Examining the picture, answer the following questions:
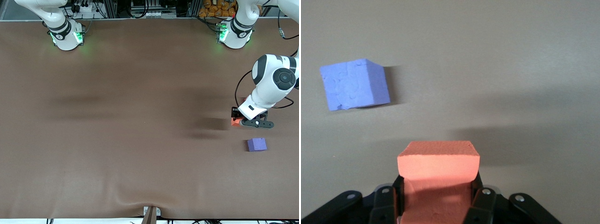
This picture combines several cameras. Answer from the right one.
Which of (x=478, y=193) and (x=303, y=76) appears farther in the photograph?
(x=303, y=76)

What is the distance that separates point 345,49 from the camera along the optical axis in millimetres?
283

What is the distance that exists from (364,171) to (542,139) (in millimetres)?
296

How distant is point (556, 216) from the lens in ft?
0.988

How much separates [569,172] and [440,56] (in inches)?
10.99

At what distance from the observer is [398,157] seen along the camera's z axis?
12.7 cm

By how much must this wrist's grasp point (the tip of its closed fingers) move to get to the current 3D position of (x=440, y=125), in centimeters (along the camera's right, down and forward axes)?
(-0.8, -4.4, 12.7)

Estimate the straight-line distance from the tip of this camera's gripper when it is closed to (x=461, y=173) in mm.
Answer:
46

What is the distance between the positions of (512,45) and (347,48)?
0.846 ft

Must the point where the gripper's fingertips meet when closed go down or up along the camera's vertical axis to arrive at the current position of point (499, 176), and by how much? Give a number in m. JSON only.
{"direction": "down", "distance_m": 0.040}

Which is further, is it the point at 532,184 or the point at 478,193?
the point at 532,184

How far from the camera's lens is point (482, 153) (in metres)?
0.294

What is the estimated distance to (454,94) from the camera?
0.938 ft

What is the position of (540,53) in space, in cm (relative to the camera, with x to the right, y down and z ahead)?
(13.6, -9.4, 27.7)

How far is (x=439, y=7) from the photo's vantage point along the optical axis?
27.4 centimetres

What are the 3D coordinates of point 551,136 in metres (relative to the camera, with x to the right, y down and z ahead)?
(0.159, 0.037, 0.289)

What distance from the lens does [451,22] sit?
275mm

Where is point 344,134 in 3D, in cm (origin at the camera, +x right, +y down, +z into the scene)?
(-17.7, 3.5, 29.6)

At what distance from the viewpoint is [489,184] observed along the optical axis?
299mm

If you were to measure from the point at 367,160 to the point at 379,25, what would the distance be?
217mm

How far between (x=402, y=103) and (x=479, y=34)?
16.1 cm

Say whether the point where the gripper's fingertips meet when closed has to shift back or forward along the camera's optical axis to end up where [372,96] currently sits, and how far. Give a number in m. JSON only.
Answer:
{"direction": "forward", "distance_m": 0.065}

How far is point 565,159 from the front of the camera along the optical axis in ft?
0.957

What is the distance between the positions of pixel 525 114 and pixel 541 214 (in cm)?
21.2
